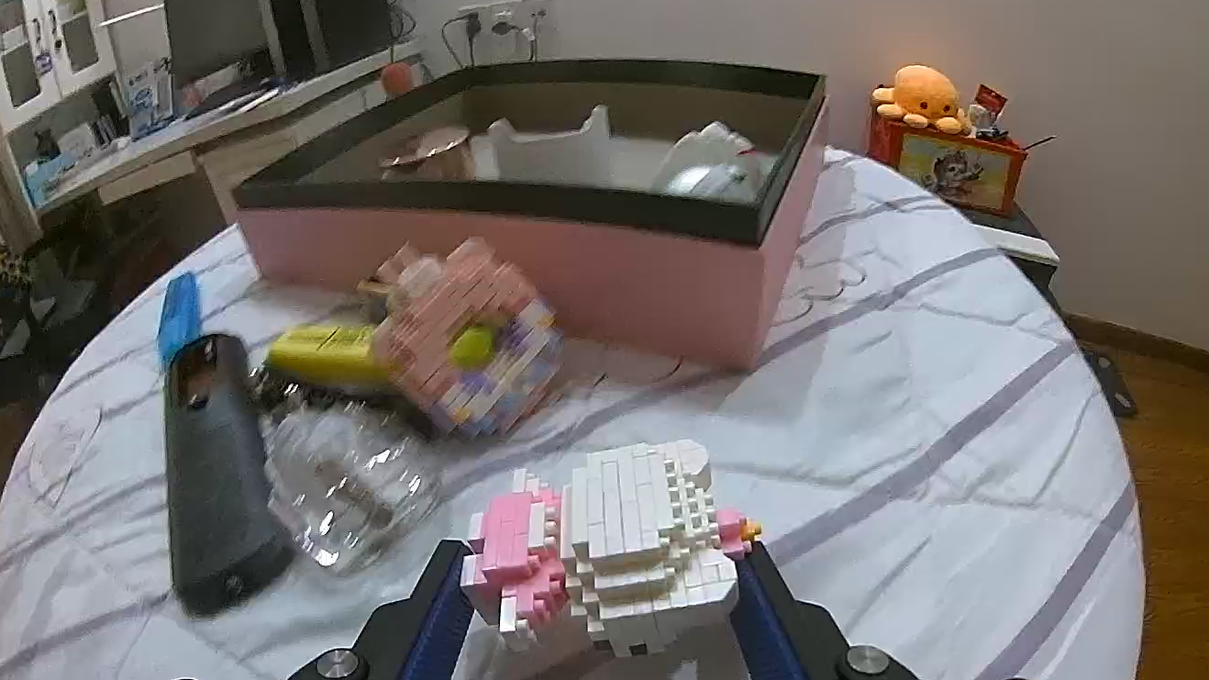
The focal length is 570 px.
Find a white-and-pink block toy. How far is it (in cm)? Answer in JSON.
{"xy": [636, 547], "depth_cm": 9.4}
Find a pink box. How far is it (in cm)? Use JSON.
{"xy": [620, 278], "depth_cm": 18.3}
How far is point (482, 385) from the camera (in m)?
0.17
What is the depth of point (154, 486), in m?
0.17
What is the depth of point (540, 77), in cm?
36.6
